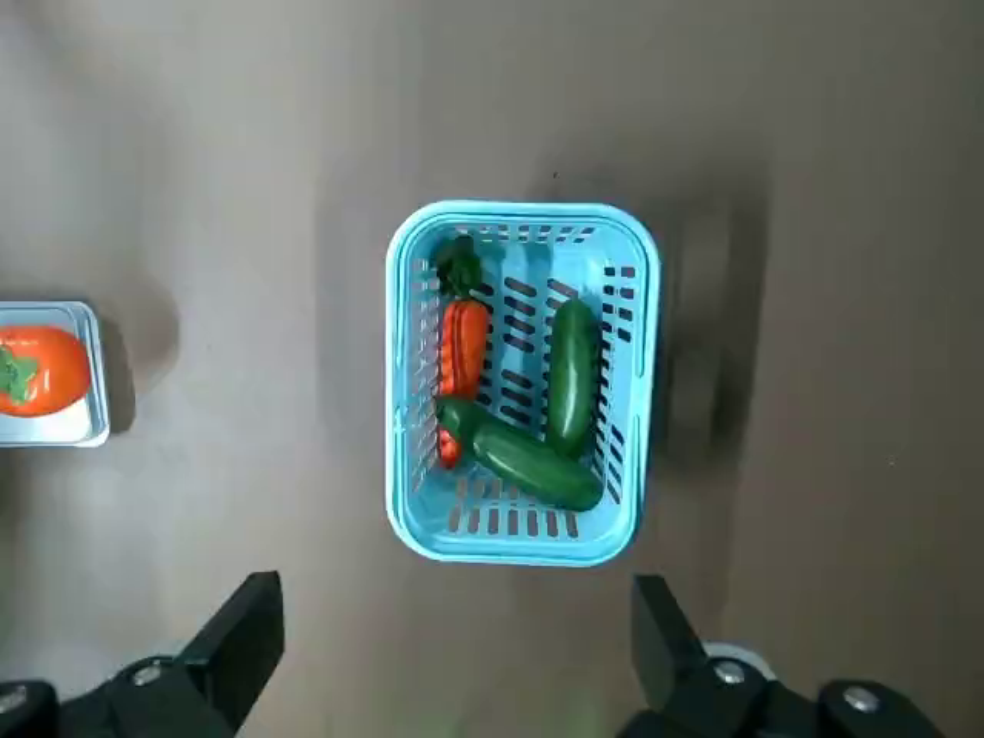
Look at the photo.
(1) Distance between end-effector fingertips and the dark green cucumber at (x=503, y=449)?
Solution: roughly 370 mm
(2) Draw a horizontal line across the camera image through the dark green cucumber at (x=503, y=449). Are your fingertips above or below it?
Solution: below
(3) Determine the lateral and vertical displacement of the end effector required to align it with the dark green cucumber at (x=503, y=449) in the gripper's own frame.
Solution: 16 mm to the right, 57 mm down
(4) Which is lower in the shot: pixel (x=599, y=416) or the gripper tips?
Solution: the gripper tips
